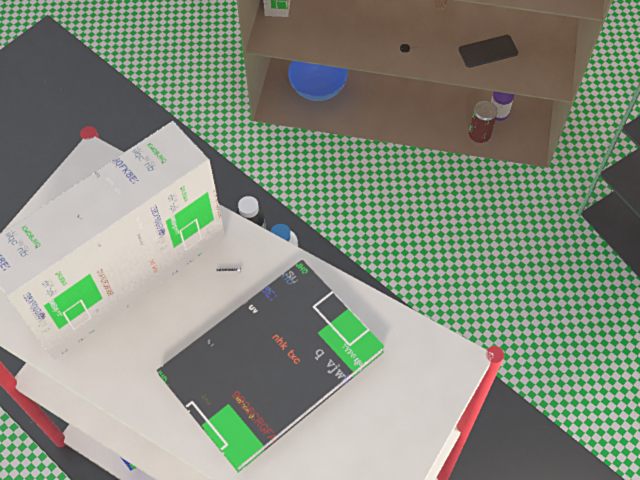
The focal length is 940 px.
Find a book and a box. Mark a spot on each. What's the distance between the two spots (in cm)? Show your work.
Book: at (270, 364), depth ≈ 89.4 cm
Box: at (110, 239), depth ≈ 82.7 cm
Difference in the image plane ≈ 18.1 cm
Depth difference = 89.4 − 82.7 = 6.7 cm
Distance = √(difference in the image plane² + depth difference²) = √(18.1² + 6.7²) = 19.3 cm
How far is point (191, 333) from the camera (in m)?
0.926
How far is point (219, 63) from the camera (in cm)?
288.6
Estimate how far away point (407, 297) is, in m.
2.514
